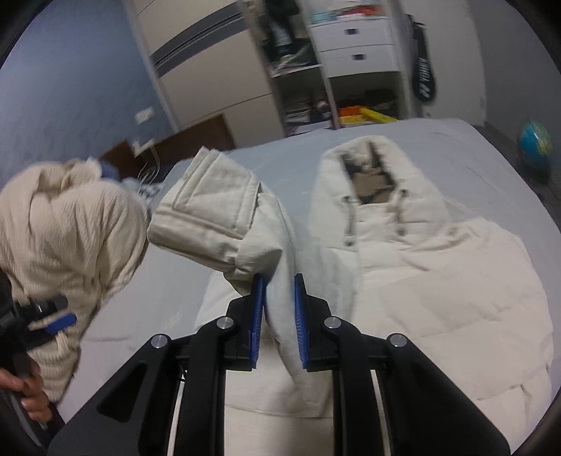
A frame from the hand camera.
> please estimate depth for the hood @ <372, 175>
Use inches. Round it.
In camera coordinates, the hood @ <372, 175> has a depth of 17 inches.
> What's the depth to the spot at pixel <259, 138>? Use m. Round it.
From the viewpoint of this photo, the spot at pixel <259, 138> is 1.52 meters away.
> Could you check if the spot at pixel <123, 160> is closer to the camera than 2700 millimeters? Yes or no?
yes
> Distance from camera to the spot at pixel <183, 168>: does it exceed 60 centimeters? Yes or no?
yes
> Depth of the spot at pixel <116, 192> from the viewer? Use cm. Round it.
From where the picture was taken, the spot at pixel <116, 192> is about 55 centimeters away.
